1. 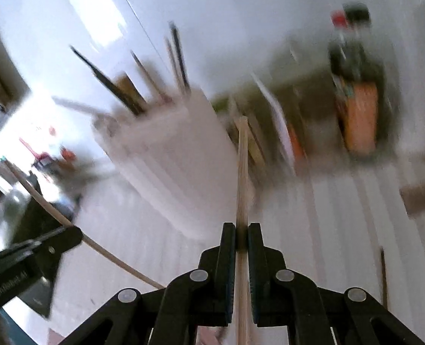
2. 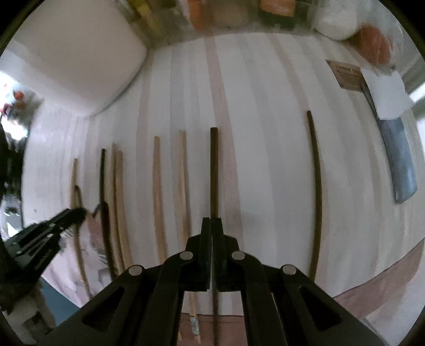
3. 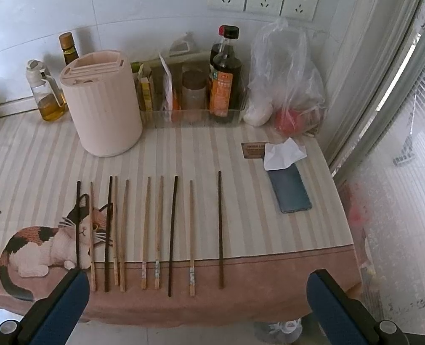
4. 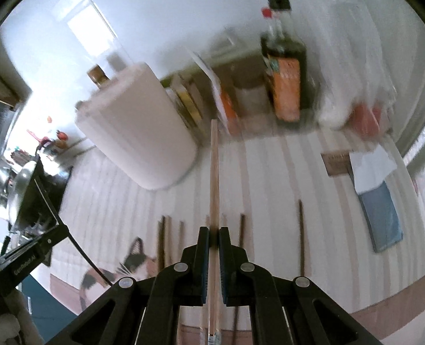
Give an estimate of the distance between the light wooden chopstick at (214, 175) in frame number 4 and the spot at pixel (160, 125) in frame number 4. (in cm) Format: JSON {"value_cm": 15.6}
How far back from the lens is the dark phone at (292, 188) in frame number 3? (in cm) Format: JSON {"value_cm": 53.0}
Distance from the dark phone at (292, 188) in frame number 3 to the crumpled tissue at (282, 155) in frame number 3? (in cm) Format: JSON {"value_cm": 7.8}
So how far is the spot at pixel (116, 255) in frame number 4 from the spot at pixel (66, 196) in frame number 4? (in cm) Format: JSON {"value_cm": 35.3}
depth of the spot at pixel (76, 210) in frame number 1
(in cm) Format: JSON {"value_cm": 59.6}
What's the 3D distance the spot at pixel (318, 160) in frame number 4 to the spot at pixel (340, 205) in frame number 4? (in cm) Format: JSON {"value_cm": 8.5}
